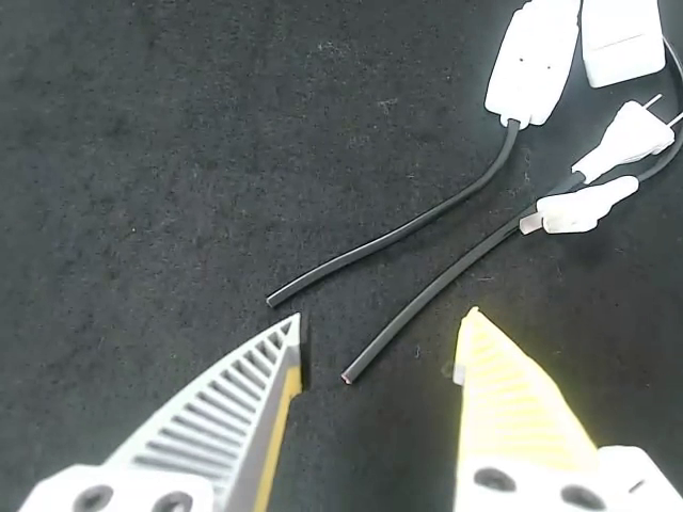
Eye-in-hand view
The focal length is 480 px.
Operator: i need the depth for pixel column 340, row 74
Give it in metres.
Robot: 0.225 metres
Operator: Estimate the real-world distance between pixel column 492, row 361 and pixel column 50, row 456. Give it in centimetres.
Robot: 14.4 centimetres
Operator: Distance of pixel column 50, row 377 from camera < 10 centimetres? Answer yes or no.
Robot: no
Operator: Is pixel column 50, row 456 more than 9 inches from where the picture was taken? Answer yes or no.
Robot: no
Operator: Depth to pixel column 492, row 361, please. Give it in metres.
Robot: 0.112 metres
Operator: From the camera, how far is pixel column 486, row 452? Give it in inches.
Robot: 3.4 inches
